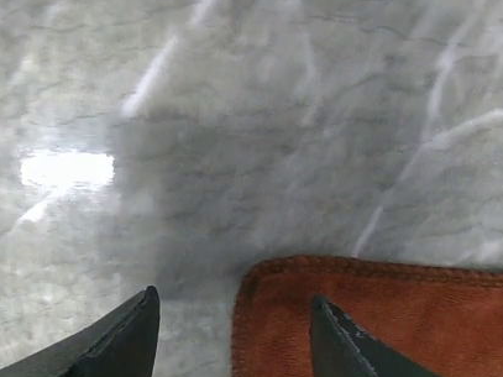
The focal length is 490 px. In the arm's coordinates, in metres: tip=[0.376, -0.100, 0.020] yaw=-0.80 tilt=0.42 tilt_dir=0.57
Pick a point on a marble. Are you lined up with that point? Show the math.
Marble: pixel (97, 122)
Spot straight below the gripper: (232, 287)
Gap right in the picture ≈ -0.035 m
Gap up in the picture ≈ 0.054 m
Picture right, in the arm's axes = (cos(yaw), sin(yaw)) = (cos(-0.80), sin(-0.80)) = (0.697, -0.717)
Picture up, in the arm's axes = (-sin(yaw), cos(yaw)) = (0.717, 0.697)
Move = gap right * picture right + gap up * picture up = -0.035 * (0.697, -0.717) + 0.054 * (0.717, 0.697) = (0.014, 0.063) m
New position = tip + move = (0.376, -0.100) + (0.014, 0.063) = (0.390, -0.037) m
Distance to move = sqrt(0.014^2 + 0.063^2) = 0.065 m
Lined up (within 0.02 m)? 0.065 >= 0.02, so no
